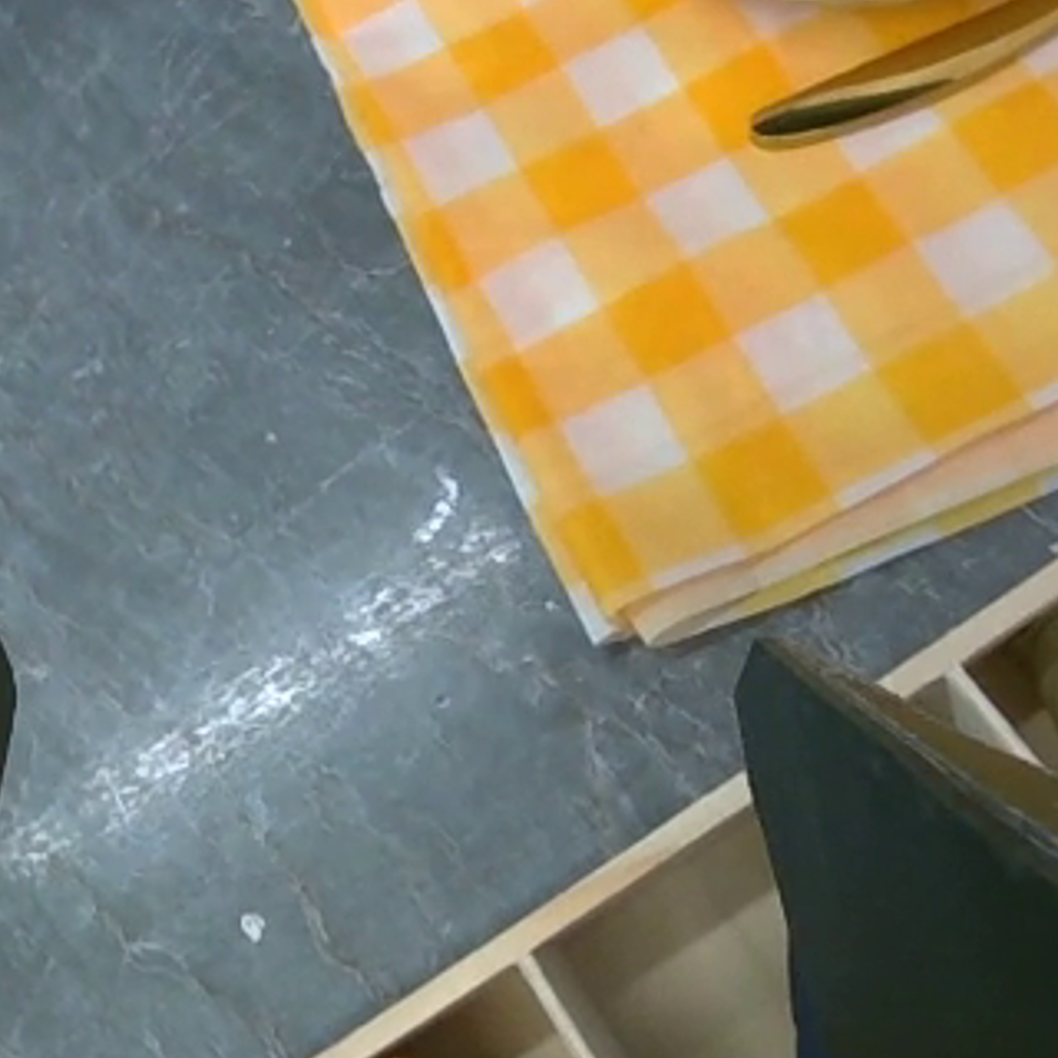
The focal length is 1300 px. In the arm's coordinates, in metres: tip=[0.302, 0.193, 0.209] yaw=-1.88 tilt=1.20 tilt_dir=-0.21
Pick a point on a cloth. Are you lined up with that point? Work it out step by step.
Cloth: pixel (715, 338)
Spot straight below the gripper: (568, 818)
Gap right in the picture ≈ 0.047 m
Gap up in the picture ≈ 0.122 m
Picture right, in the arm's axes = (cos(yaw), sin(yaw)) = (cos(-1.88), sin(-1.88)) = (-0.304, -0.953)
Picture up, in the arm's axes = (-sin(yaw), cos(yaw)) = (0.953, -0.304)
Move = gap right × picture right + gap up × picture up = 0.047 × (-0.304, -0.953) + 0.122 × (0.953, -0.304) = (0.102, -0.082) m
New position = tip + move = (0.302, 0.193) + (0.102, -0.082) = (0.404, 0.111) m
Distance to move = √(0.102² + (-0.082)²) = 0.131 m
Lined up (within 0.02 m)? 0.131 ≥ 0.02, so no
